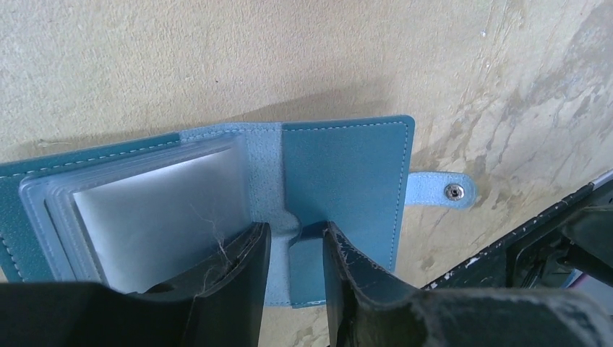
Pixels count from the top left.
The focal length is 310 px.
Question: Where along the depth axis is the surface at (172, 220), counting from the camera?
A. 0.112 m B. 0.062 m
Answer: A.

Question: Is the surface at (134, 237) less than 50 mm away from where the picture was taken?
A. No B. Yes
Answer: A.

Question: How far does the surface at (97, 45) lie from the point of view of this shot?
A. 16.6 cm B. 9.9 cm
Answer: B.

